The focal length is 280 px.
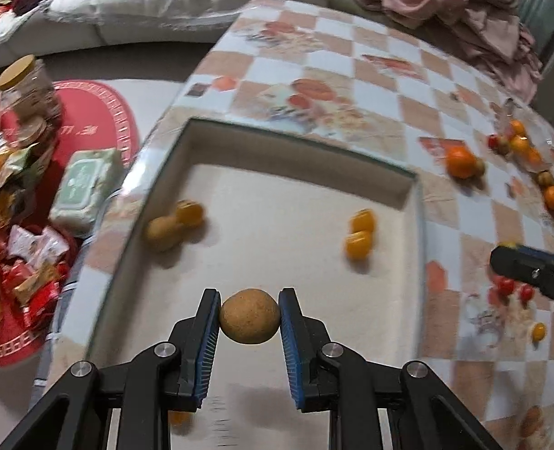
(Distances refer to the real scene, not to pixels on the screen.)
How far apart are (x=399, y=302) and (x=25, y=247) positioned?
507mm

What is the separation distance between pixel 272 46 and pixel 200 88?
0.460 feet

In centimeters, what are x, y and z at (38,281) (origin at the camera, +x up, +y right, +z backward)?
(-8.6, -35.3, -30.0)

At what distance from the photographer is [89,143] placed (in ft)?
1.553

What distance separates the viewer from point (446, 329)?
0.204 meters

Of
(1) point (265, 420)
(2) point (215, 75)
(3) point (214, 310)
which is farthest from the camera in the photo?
(2) point (215, 75)

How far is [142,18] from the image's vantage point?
2.711 ft

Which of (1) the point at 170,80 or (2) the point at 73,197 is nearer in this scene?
(2) the point at 73,197

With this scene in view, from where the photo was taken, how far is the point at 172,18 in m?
0.833

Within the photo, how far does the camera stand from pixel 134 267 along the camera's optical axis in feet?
0.602

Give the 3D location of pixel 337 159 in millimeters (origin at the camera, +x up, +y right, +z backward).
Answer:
(56, 53, -233)

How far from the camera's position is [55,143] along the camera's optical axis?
1.483ft

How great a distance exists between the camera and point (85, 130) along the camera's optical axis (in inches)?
19.17

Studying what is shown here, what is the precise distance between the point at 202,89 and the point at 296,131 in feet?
0.403

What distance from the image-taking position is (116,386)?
0.060 meters

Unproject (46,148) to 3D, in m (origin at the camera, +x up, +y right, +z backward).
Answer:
(0.165, -0.479, -0.423)

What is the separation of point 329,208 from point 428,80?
32.6cm

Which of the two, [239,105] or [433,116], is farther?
[433,116]

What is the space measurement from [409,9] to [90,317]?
3.308 feet

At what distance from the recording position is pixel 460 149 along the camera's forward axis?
0.853 feet

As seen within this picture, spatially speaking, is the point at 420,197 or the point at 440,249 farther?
the point at 440,249

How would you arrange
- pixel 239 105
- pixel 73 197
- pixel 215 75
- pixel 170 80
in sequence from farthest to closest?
pixel 170 80
pixel 73 197
pixel 215 75
pixel 239 105

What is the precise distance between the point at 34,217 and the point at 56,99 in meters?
0.353
